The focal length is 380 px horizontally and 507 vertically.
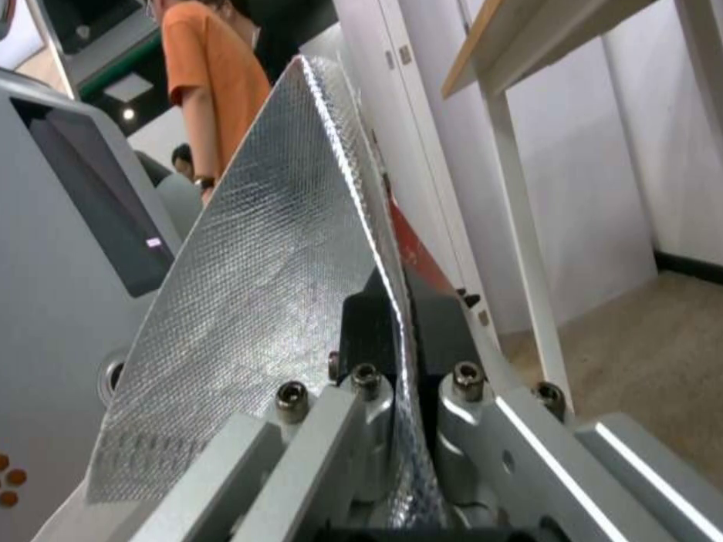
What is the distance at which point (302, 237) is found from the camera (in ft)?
0.57

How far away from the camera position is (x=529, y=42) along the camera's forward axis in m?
0.55

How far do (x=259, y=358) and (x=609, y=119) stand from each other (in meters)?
1.48

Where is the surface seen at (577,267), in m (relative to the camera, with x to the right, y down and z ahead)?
(0.785, -0.008, 1.341)

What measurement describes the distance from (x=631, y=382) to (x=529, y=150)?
0.65m

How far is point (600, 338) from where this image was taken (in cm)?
117.5

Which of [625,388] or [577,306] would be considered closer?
[625,388]

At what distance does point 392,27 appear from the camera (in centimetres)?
113.2

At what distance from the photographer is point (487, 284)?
1415mm

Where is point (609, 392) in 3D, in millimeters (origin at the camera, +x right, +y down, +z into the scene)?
(651, 238, 965)

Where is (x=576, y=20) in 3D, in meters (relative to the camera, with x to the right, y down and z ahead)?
(0.261, -0.229, 0.448)

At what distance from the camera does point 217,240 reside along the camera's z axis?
17.0 cm

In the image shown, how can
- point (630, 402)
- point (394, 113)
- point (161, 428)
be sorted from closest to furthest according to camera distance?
1. point (161, 428)
2. point (630, 402)
3. point (394, 113)

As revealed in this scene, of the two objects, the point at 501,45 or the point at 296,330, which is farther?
the point at 501,45

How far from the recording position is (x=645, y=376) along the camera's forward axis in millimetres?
941

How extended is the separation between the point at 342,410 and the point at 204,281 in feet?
0.37

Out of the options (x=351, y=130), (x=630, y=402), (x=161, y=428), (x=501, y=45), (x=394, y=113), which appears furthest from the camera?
(x=394, y=113)

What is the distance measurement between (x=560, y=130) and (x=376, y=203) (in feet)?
4.56

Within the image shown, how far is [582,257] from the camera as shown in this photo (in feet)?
4.38

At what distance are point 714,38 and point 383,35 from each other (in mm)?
793

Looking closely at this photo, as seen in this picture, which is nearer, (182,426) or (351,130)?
(351,130)

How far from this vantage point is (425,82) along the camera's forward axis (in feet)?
4.22

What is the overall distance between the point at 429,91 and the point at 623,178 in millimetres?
719
